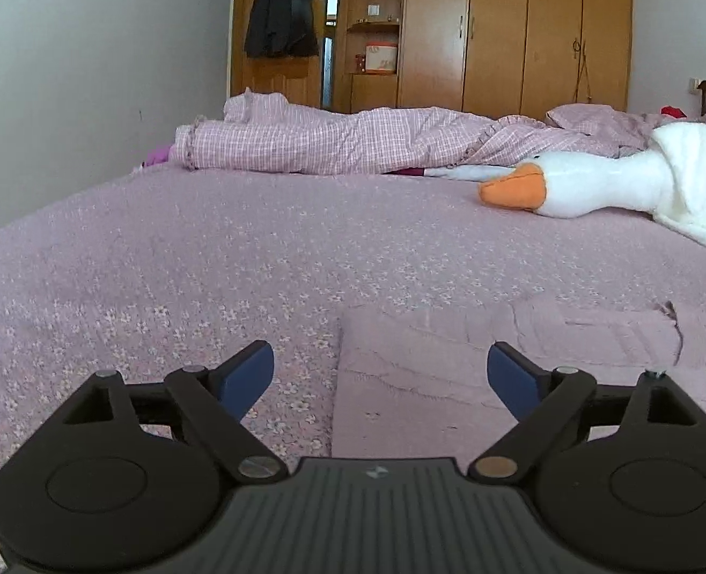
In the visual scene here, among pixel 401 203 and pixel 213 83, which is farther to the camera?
pixel 213 83

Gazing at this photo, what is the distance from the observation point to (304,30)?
2551 mm

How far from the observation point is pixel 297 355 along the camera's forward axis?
301 millimetres

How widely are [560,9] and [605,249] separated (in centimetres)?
252.5

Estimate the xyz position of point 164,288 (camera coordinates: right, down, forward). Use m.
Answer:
(-0.190, 0.004, 0.375)

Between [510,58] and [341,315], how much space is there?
2.62m

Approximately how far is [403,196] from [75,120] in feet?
6.22

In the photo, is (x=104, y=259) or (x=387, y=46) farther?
(x=387, y=46)

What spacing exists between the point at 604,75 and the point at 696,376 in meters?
2.84

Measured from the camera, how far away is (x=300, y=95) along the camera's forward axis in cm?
292.3

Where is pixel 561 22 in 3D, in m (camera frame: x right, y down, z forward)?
(1.406, -1.779, 2.017)

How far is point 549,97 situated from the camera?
7.518 ft

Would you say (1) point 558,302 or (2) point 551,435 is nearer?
(2) point 551,435

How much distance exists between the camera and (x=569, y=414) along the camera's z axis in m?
0.07

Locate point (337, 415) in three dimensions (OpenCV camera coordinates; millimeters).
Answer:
(-10, 79, 239)

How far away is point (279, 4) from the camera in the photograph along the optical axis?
7.910 feet

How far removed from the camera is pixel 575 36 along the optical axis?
6.700ft

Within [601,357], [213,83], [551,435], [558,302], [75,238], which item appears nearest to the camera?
[551,435]

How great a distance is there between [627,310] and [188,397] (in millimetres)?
435

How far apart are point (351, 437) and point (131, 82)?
2.52 m

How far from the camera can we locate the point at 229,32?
285.3 cm

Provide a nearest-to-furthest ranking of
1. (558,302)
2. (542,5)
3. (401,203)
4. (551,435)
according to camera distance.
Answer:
(551,435)
(558,302)
(401,203)
(542,5)

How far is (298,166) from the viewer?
836 mm
